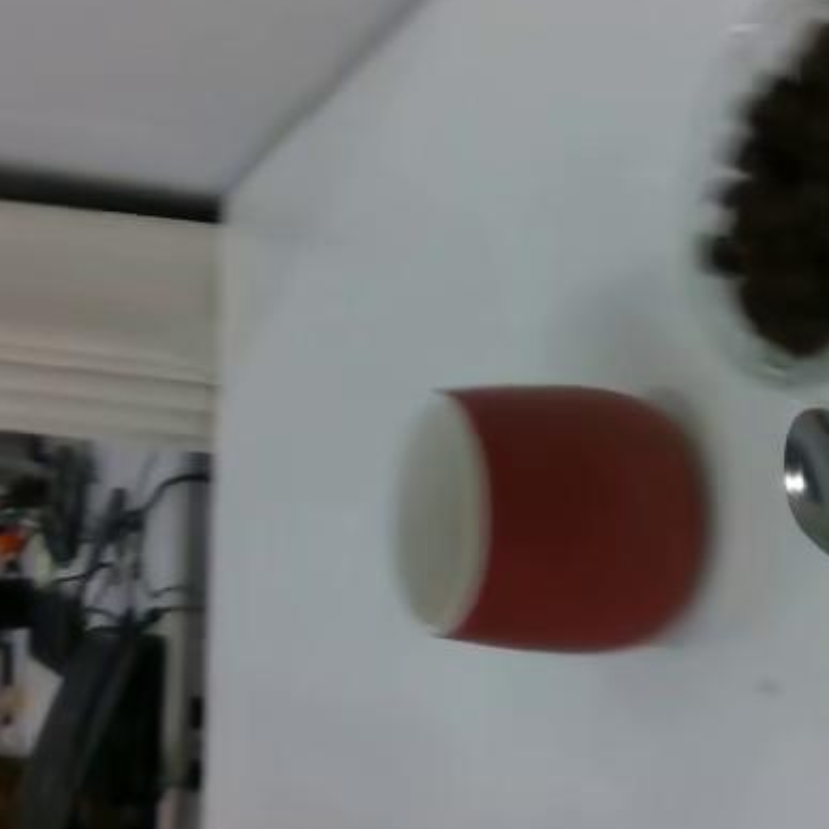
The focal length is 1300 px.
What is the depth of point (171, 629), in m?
1.495
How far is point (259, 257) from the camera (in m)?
0.935
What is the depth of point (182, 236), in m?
1.051
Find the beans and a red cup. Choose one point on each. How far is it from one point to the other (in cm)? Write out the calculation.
Beans: pixel (817, 180), depth ≈ 29.0 cm
Red cup: pixel (562, 518), depth ≈ 40.4 cm
Gap across the image ≈ 9.7 cm
Depth gap = 40.4 − 29.0 = 11.4 cm
Distance = √(gap across the image² + depth gap²) = √(9.7² + 11.4²) = 15.0 cm
